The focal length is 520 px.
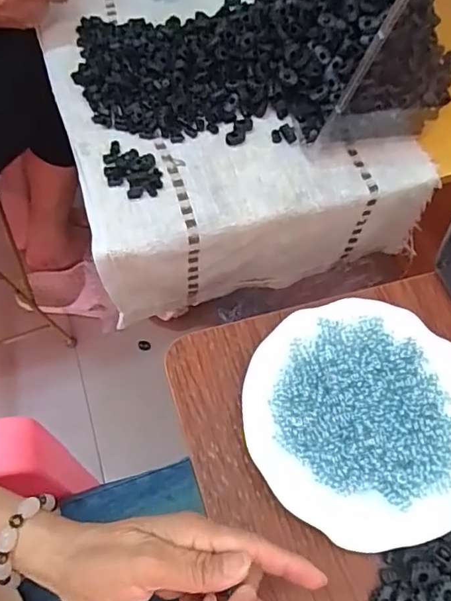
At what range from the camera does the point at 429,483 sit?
14.64 inches

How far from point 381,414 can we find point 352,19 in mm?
419

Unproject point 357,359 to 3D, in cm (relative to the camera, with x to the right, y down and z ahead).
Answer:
(10.4, 4.8, 41.2)

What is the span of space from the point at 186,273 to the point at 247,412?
0.22m

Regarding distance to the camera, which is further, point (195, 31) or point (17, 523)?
point (195, 31)

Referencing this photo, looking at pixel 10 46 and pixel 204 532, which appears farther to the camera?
pixel 10 46

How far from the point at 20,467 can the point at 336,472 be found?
253 mm

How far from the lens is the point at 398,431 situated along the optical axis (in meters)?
0.38

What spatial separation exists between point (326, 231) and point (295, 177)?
2.77 inches

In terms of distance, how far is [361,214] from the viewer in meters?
0.58

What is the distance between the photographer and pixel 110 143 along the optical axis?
56.2 cm

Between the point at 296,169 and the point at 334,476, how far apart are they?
328 mm

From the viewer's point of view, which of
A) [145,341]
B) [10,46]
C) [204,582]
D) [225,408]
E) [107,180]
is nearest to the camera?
[204,582]

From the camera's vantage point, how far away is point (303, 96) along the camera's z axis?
0.58 m

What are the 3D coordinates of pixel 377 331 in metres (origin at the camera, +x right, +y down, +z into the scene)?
(0.123, 0.027, 0.426)

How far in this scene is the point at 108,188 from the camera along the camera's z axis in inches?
21.24

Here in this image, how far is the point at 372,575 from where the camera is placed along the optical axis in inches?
14.15

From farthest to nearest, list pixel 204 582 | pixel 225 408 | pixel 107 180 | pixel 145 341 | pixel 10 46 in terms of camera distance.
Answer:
pixel 145 341 > pixel 10 46 > pixel 107 180 > pixel 225 408 > pixel 204 582

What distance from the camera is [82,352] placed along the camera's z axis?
3.219 ft

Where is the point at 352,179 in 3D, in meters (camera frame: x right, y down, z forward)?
(0.135, -0.128, 0.567)

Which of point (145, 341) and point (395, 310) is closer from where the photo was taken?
point (395, 310)

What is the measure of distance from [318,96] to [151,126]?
7.06 inches

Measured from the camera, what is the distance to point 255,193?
1.809 ft
